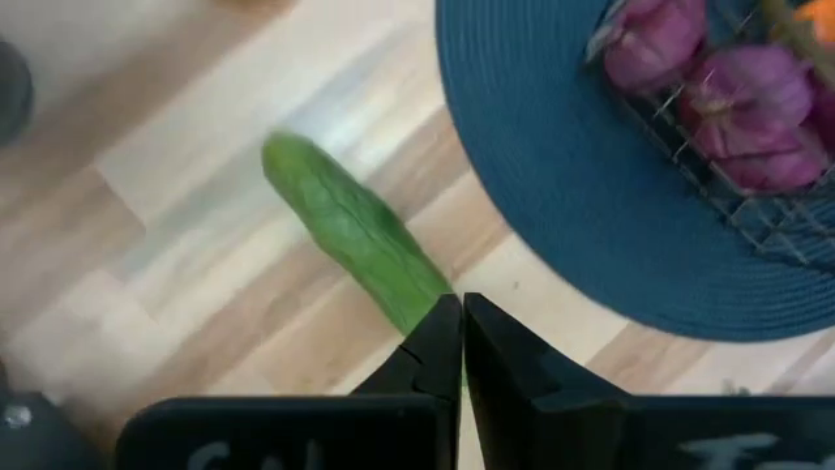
depth of the cucumber at 355,240 Answer: It's about 20.6cm away.
The cucumber at 355,240, left of the hand or right of it? Answer: Left, judging by the image.
